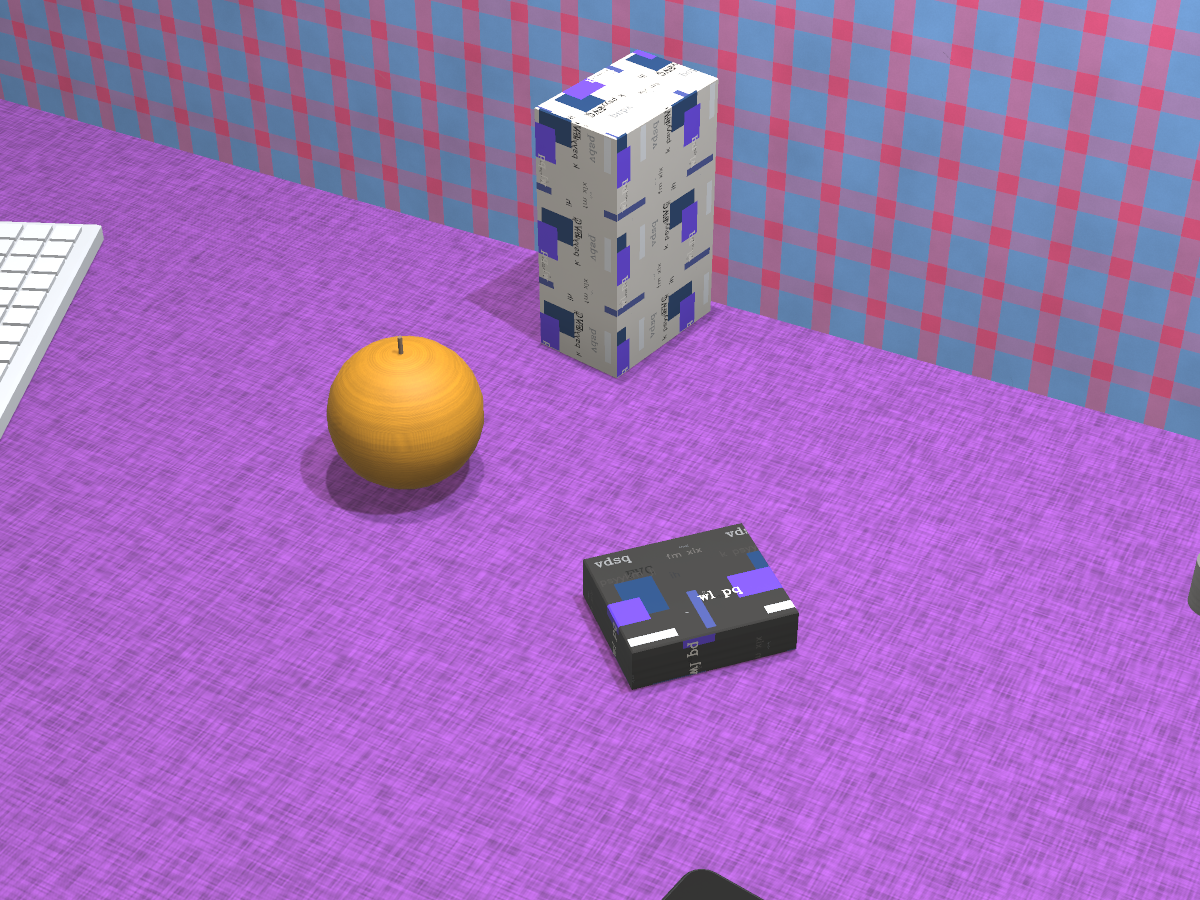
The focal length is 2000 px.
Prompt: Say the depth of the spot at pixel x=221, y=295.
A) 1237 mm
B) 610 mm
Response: A

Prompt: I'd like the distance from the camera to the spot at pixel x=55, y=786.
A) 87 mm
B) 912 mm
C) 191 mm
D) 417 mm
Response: B

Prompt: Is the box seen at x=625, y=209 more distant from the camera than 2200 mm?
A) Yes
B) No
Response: B

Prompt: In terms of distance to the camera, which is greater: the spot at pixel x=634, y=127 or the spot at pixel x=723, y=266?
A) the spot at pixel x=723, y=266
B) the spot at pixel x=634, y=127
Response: A

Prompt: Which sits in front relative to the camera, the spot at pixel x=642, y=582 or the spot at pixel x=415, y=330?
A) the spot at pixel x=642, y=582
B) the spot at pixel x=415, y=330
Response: A

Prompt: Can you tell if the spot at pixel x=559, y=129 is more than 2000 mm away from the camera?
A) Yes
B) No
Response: B

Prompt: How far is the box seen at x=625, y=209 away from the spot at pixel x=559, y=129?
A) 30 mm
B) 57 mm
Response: B

